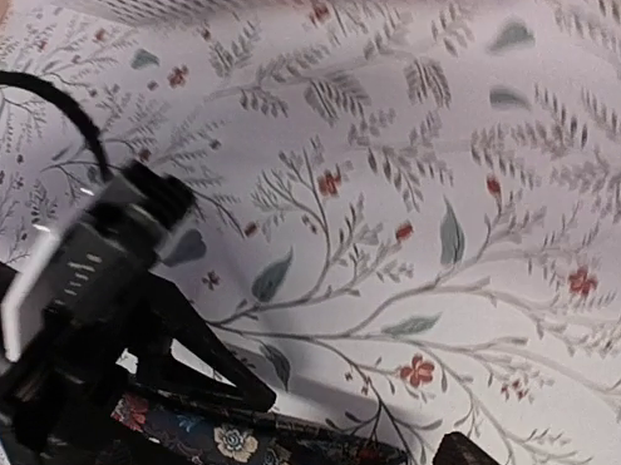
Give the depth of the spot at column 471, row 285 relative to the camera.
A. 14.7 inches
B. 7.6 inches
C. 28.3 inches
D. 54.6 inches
B

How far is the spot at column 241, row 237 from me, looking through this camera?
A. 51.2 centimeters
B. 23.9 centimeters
B

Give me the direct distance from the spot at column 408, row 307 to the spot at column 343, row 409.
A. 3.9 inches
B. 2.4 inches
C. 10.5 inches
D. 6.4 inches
B

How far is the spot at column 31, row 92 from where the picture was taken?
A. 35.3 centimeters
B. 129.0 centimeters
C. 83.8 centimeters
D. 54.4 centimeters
A

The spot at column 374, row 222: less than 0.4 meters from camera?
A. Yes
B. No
A

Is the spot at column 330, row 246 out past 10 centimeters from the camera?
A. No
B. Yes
B

